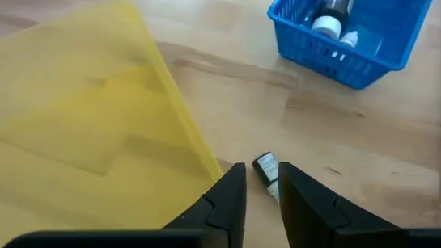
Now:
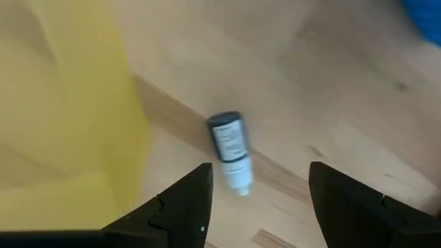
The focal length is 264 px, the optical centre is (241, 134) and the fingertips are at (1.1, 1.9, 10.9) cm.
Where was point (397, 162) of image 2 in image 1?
[394, 161]
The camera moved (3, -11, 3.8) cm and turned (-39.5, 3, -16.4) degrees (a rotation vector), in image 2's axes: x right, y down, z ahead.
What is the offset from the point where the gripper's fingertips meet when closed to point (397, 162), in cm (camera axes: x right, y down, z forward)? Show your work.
Same point in image 1: (394, 161)
Lens distortion: small
Corrected for the turn = (394, 161) rotated by (39.5, -3, 16.4) degrees = (406, 14)
Parallax in y = 14 − 162 = -148 px
Pixels from centre = 14 − 134 = -120 px
Depth = (focal length × move down − pixels from centre × move ahead) ÷ parallax = (264 × (-11) − (-120) × 3.8) ÷ (-148) = (-2904 − (-456)) ÷ (-148) = -2448 ÷ (-148) = 16.5 cm
Right of the camera ≈ 9.9 cm
Down from the camera ≈ 1.8 cm
Offset = (right, down, depth) − fingertips = (9.9, 1.8, 16.5) − (1.1, 1.9, 10.9) = (8.8, -0.1, 5.6) cm
Between the fingers? no
